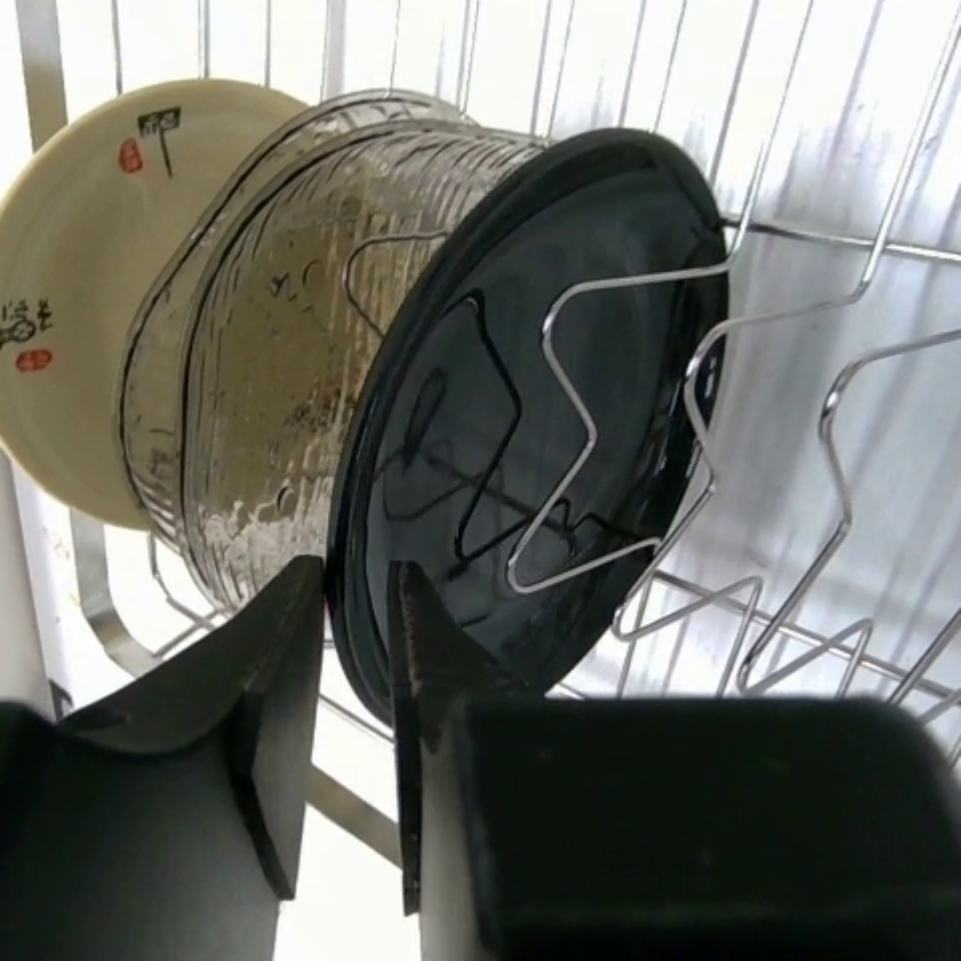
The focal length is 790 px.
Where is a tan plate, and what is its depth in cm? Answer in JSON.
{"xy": [105, 201], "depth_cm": 22.7}
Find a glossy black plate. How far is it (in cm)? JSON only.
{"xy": [465, 435], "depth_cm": 16.2}
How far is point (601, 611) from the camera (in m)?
0.228
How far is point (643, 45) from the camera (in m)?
0.225
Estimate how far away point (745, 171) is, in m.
0.219
